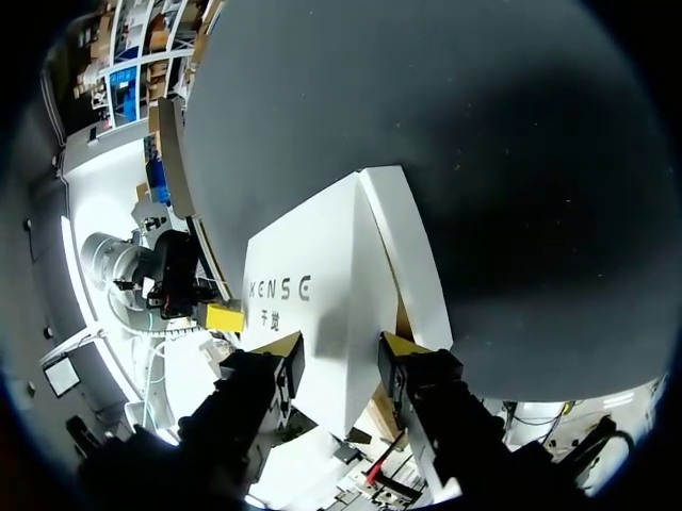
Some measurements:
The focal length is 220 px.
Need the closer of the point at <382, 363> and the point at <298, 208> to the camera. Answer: point at <382, 363>
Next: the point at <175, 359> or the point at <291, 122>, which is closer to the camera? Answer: point at <291, 122>
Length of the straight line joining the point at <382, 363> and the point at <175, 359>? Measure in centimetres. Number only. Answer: 356.9
